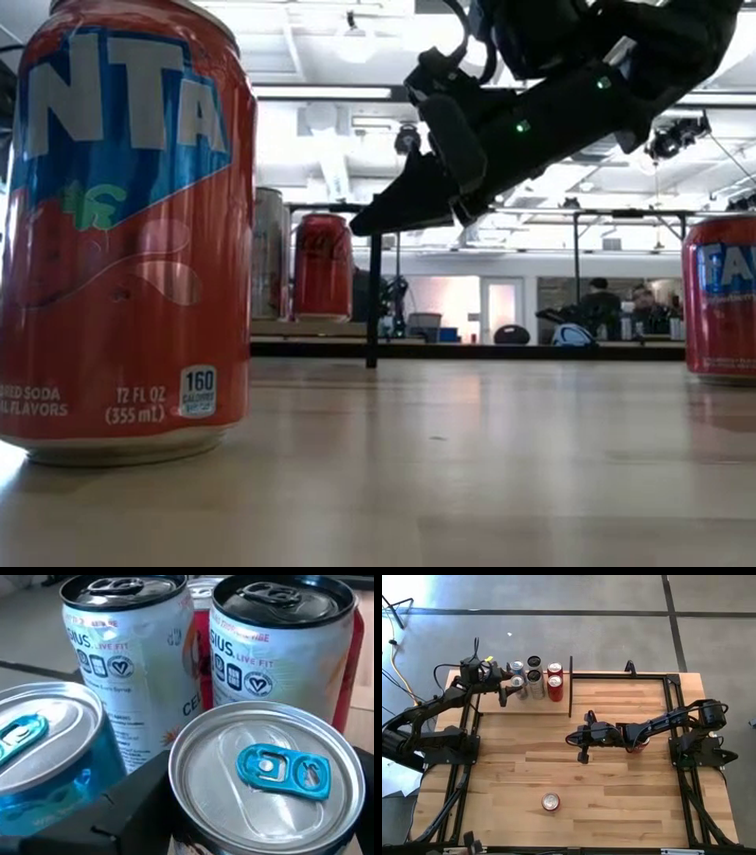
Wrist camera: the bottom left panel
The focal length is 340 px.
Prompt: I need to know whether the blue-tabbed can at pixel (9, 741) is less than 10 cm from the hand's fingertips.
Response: yes

